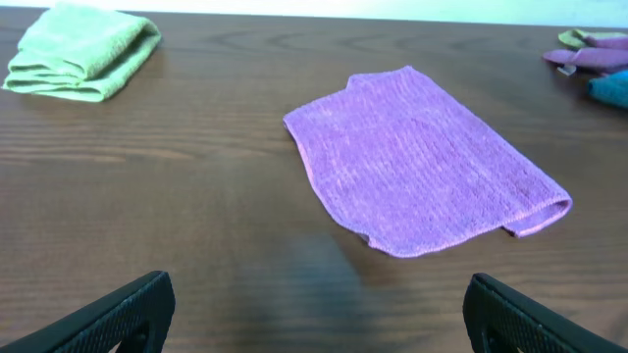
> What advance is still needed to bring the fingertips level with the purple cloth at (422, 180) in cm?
20.5
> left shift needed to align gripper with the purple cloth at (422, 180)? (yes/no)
No.
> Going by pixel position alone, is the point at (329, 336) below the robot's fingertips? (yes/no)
Yes.
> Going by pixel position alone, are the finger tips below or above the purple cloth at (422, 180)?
Below.
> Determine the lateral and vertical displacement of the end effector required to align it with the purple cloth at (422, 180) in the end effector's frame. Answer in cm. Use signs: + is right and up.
10.3, -6.7
